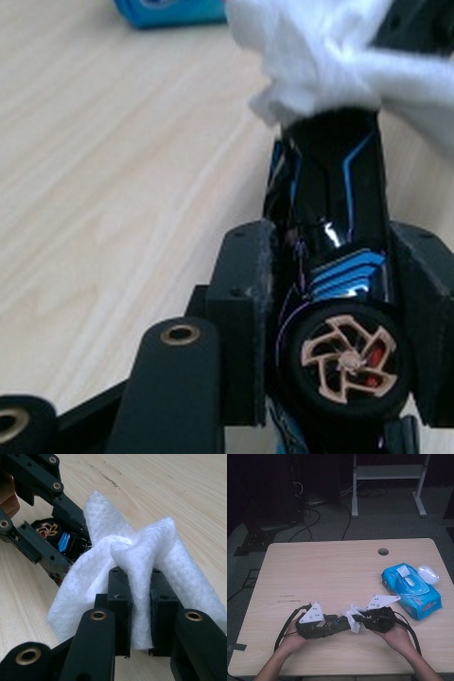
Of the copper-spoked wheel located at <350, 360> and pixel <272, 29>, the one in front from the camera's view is the copper-spoked wheel located at <350, 360>.
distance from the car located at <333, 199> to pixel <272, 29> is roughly 46 mm
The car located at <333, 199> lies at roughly 94 mm from the camera.
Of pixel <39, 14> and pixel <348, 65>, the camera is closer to pixel <348, 65>.
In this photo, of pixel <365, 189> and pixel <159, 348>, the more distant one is pixel <365, 189>.
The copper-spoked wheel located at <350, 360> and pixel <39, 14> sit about 364 mm from each other.
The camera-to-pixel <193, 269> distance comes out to 185 mm.
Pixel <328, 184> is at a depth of 95 mm.
